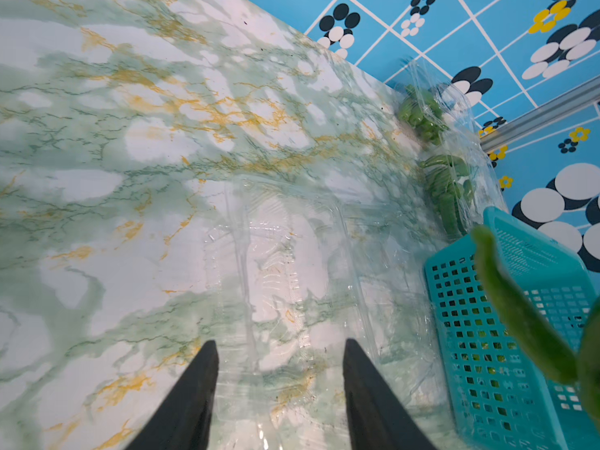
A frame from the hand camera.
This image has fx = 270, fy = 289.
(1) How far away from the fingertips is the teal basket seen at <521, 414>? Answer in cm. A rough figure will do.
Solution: About 31 centimeters straight-line.
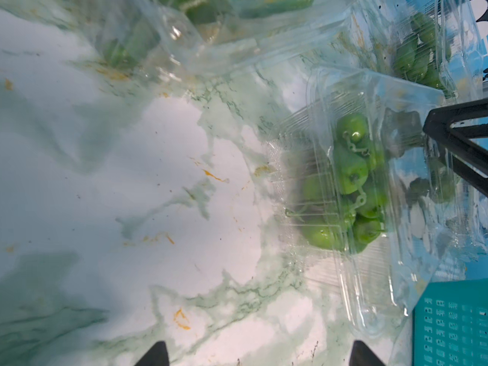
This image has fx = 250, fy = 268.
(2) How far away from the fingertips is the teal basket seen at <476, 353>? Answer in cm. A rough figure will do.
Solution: About 31 centimeters straight-line.
